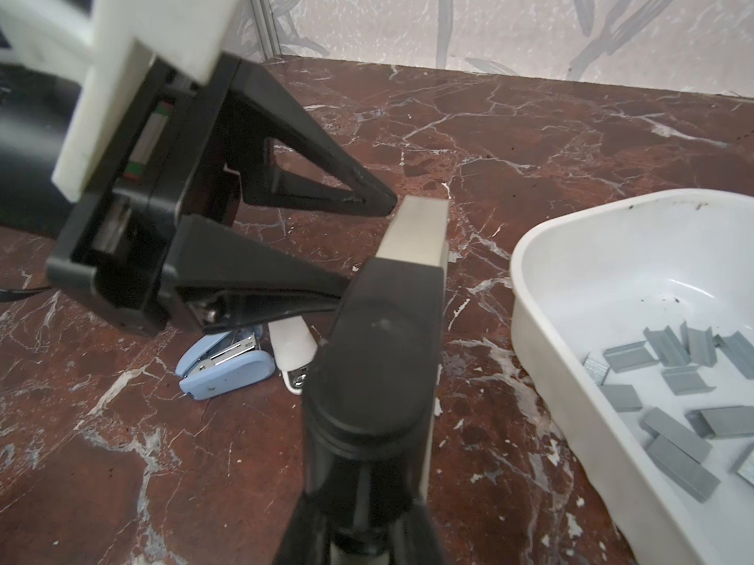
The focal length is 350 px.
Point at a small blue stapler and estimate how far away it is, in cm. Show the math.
Pixel: (224, 363)
Edges: (179, 376), (260, 349)
Apparent size = √((260 - 179)² + (376 - 349)²) = 85 px
Actual size ≈ 5.8 cm
Distance = focal length · actual size / apparent size = 350 · 5.8 / 85 = 23.9 cm
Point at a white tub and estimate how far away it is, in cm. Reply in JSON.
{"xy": [719, 259], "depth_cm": 21.9}
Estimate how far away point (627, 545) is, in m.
0.16
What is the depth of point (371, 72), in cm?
59.6
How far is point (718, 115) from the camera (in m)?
0.38
